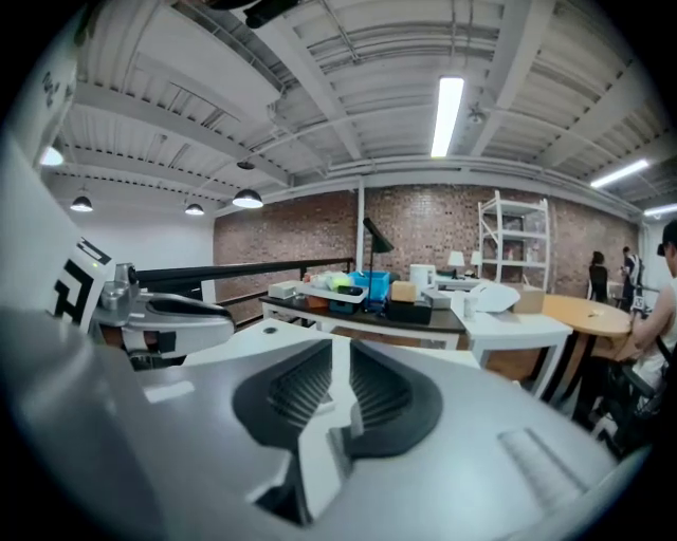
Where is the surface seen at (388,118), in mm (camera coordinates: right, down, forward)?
(662, -1989, 1691)

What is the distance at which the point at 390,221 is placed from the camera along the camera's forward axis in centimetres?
275.2

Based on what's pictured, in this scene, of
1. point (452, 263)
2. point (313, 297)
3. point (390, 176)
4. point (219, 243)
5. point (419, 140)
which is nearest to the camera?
point (313, 297)

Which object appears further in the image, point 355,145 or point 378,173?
point 378,173

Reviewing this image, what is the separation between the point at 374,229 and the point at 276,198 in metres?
3.799

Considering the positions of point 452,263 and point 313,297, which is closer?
point 313,297

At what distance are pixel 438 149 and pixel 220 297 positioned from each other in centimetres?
711.3

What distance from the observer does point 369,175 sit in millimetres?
2815

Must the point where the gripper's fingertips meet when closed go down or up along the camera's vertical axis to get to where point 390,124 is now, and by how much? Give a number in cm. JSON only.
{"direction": "up", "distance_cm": 204.6}

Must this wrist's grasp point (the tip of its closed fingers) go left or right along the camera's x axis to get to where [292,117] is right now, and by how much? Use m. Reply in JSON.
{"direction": "left", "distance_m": 0.658}

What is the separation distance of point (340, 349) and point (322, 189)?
11.075ft

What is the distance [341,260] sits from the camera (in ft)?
8.399

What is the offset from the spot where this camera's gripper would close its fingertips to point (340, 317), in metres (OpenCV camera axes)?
(0.005, 0.220, 0.675)

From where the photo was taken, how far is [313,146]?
2.315 metres

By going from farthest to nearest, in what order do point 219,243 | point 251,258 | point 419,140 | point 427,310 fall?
1. point 219,243
2. point 251,258
3. point 419,140
4. point 427,310

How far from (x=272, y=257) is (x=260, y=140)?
8.652 feet

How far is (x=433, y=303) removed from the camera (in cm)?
82.1

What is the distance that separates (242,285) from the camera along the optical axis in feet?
14.486

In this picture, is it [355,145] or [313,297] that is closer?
[313,297]

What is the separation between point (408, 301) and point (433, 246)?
2.219m

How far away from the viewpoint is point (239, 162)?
6.426ft

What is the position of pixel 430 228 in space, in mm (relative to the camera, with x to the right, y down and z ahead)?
(1532, -597, 2492)

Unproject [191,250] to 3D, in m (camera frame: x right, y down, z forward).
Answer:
(-4.990, -0.424, 4.215)

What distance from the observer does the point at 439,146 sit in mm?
1450

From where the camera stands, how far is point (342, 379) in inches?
13.08

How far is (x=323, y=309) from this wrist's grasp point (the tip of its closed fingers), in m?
0.790

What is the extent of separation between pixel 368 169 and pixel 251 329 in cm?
283.2
